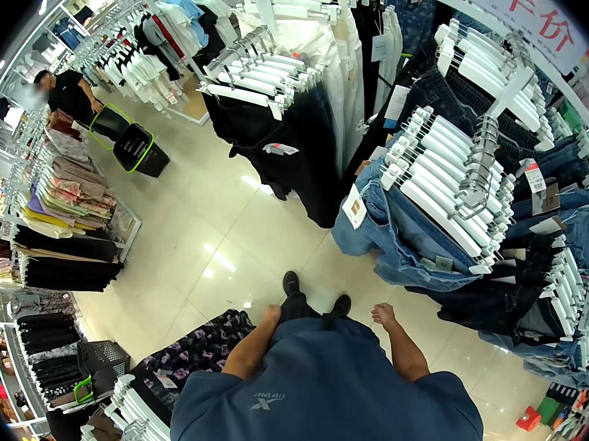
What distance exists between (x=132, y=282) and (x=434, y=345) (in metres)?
2.706

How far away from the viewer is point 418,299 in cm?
131.4

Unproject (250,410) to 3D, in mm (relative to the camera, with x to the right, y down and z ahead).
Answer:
(-53, 222, 191)

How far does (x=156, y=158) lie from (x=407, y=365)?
256.1 centimetres

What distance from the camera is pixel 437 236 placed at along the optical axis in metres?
0.388

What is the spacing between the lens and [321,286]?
56.95 inches

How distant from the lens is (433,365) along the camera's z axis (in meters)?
1.284

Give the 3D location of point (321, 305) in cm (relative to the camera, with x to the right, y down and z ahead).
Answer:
(18.8, 58.5, 147.3)

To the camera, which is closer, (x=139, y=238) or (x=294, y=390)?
(x=294, y=390)

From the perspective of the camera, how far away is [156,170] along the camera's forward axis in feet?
6.531

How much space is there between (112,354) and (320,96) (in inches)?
98.57

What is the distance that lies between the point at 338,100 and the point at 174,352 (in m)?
0.973

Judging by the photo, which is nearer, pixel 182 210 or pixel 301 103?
pixel 301 103

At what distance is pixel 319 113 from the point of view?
545 mm

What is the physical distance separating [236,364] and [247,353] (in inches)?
2.81

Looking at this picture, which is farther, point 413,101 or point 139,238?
point 139,238

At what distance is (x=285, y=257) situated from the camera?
158.1cm

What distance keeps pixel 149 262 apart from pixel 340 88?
2098mm

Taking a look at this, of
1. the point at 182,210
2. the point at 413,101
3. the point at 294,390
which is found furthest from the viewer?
the point at 182,210

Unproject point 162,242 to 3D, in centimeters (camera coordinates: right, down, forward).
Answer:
(-121.5, 18.0, 181.6)

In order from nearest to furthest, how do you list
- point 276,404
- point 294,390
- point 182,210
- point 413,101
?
1. point 276,404
2. point 294,390
3. point 413,101
4. point 182,210

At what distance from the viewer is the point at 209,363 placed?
2.269ft

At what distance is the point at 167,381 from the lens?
1.462 ft
